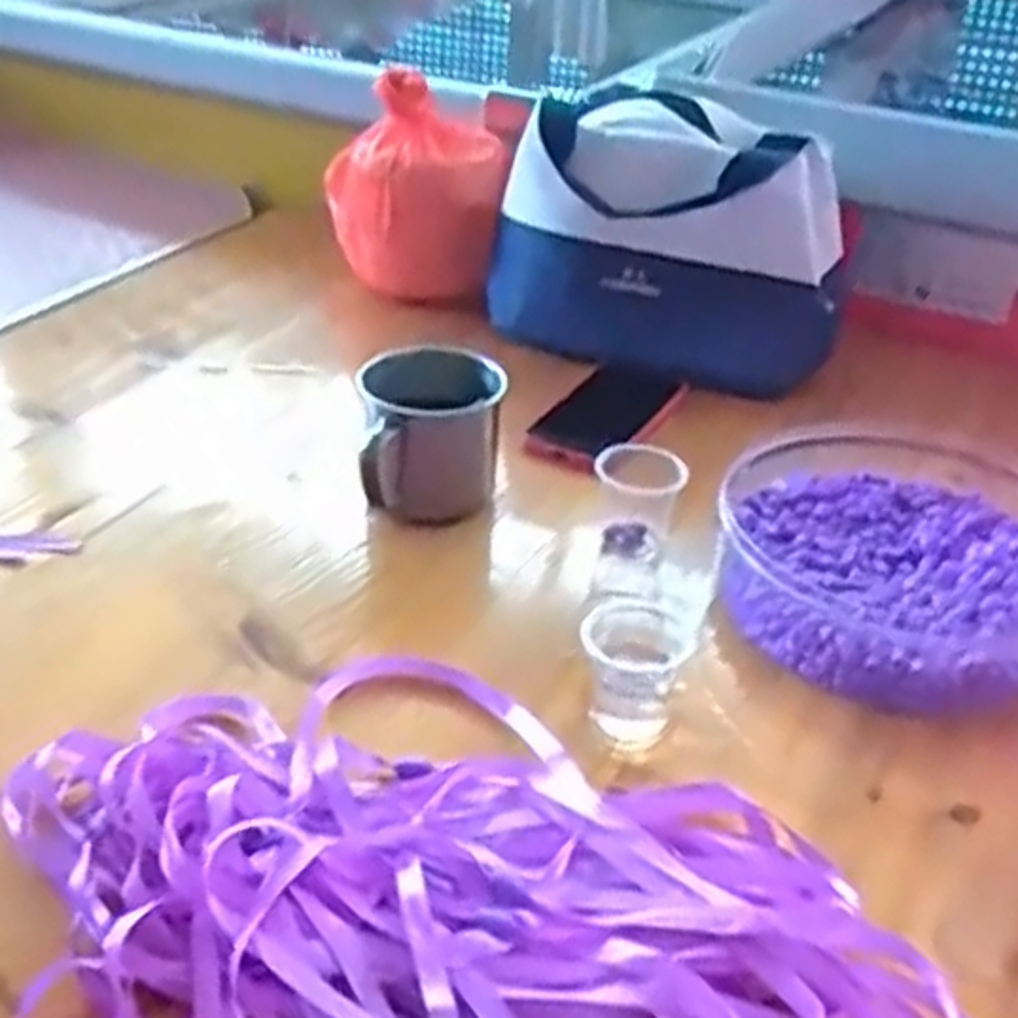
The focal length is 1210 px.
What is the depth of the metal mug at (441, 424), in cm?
71.6
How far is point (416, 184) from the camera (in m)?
0.941
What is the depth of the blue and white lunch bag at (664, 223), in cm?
88.8
